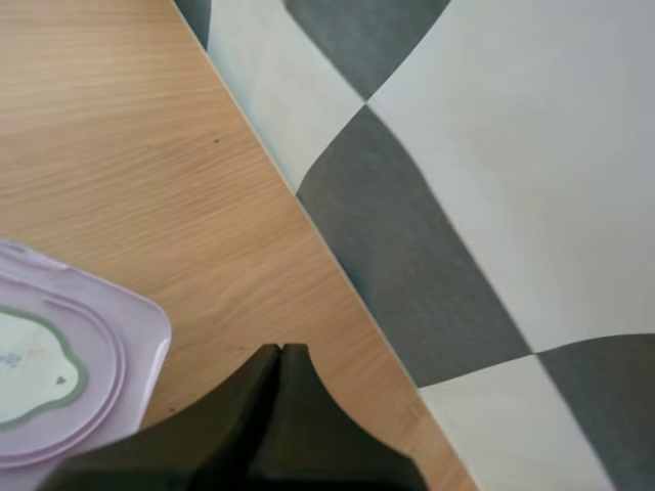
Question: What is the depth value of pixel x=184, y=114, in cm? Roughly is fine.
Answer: From the lens, pixel x=184, y=114 is about 26 centimeters away.

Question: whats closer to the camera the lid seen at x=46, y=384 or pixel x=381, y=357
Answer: For the lid seen at x=46, y=384 versus pixel x=381, y=357, closer to the camera is the lid seen at x=46, y=384.

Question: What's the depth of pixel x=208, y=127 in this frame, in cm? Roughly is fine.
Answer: The camera is separated from pixel x=208, y=127 by 27 centimeters.

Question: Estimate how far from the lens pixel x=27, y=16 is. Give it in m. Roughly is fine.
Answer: The camera is separated from pixel x=27, y=16 by 0.25 meters.

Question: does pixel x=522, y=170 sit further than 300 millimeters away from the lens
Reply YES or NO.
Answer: NO

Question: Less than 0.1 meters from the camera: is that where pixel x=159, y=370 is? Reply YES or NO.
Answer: NO

